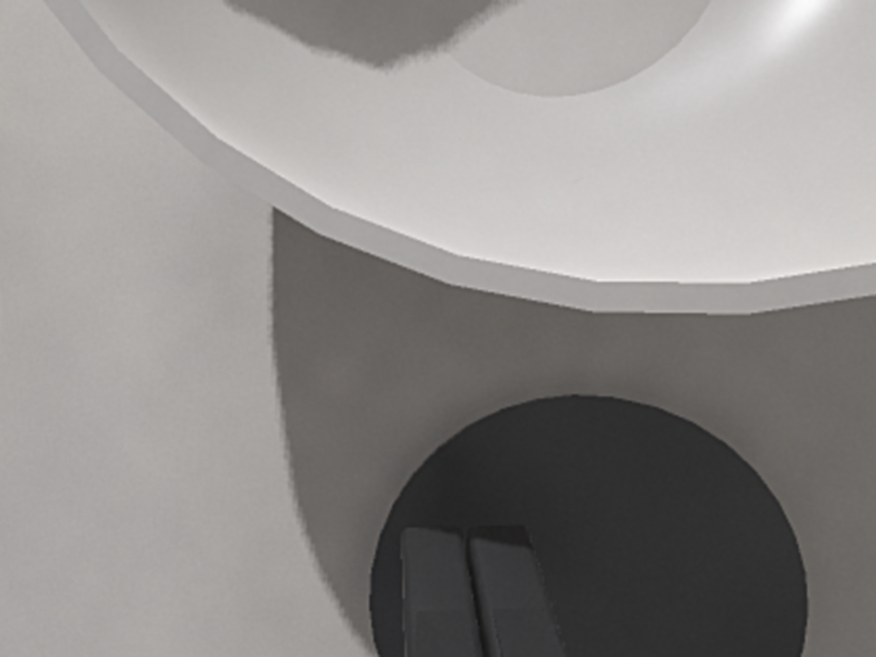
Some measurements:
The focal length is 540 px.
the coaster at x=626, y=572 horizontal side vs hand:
right
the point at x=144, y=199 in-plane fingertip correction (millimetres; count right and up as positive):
(-69, +44)
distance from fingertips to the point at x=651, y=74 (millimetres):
105
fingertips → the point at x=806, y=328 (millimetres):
93
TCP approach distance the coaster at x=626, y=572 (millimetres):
23
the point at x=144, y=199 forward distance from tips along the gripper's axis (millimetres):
73
